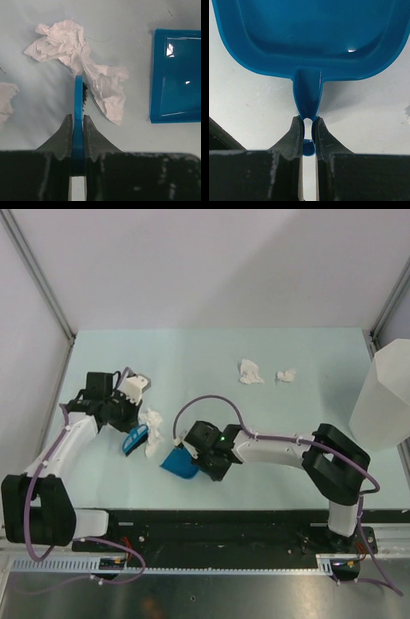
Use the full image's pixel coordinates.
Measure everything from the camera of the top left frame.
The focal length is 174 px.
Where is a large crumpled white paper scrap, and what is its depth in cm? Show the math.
Position in the image: (79, 68)
Edge pixels: (36, 27), (125, 96)
Apparent size = √((125 - 36)² + (96 - 27)²) = 113 px
Actual size ≈ 15.3 cm
Depth = focal length · actual size / apparent size = 174 · 15.3 / 113 = 23.6 cm
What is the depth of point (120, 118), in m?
0.253
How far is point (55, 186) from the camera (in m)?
0.048
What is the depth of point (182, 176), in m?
0.032
